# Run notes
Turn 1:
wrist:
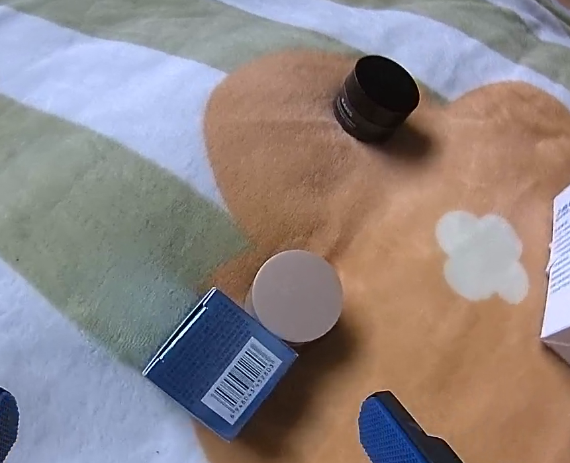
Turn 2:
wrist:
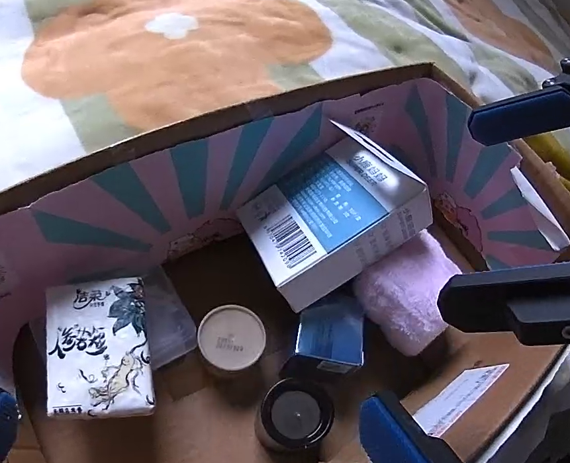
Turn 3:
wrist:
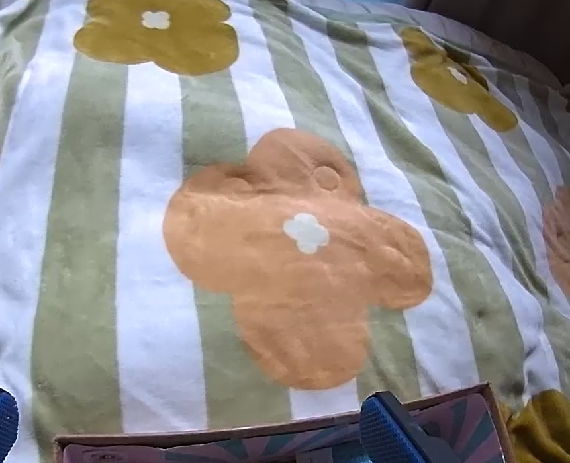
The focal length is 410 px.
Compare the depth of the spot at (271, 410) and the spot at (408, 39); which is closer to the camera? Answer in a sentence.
Checking the spot at (271, 410) against the spot at (408, 39), the one with less depth is the spot at (271, 410).
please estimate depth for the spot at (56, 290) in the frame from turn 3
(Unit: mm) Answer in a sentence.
From the lens, the spot at (56, 290) in the frame from turn 3 is about 325mm away.
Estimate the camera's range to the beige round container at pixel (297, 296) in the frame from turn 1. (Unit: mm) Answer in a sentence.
Seen from the camera, the beige round container at pixel (297, 296) in the frame from turn 1 lies at a depth of 142mm.
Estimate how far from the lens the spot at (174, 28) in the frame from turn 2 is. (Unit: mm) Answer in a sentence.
The distance from the camera to the spot at (174, 28) in the frame from turn 2 is 350mm.
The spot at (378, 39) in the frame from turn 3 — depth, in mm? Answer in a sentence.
The z-distance from the camera to the spot at (378, 39) in the frame from turn 3 is 722mm.
